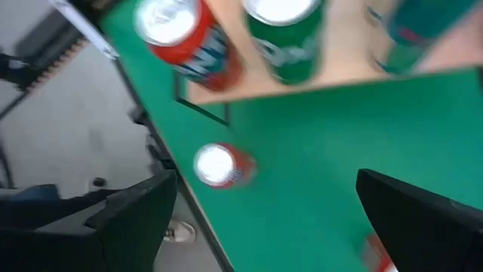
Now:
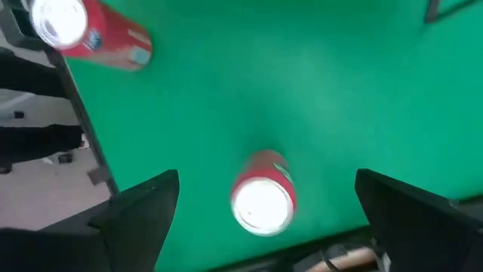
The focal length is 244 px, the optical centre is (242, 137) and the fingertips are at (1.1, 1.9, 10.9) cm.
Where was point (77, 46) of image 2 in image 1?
[228, 182]
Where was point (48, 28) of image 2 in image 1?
[204, 173]
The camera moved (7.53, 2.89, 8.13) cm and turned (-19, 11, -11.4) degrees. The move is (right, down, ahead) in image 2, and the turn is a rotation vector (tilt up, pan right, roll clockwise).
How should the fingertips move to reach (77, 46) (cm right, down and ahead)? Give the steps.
Same point in image 1: (228, 182)
Lens distortion: small
Without the rotation = (228, 182) rotated by (19, -11, 11.4) degrees = (179, 92)
Disparity in x = 179 - 77 = 102 px
Pixels from centre = 179 - 242 = -63 px
Depth = (focal length * move right - pixels from centre * move ahead) / disparity = (244 * 7.53 - (-63) * 8.13) / 102 = (1837.32 - (-512.19)) / 102 = 2349.51 / 102 = 23.0 cm
Right of the camera ≈ -15.8 cm
Down from the camera ≈ -8.7 cm
From the fingertips = (right, down, depth) - fingertips = (-15.8, -8.7, 23.0) - (1.1, 1.9, 10.9) = (-16.9, -10.6, 12.1) cm
Would closing now pinch that exact spot? no
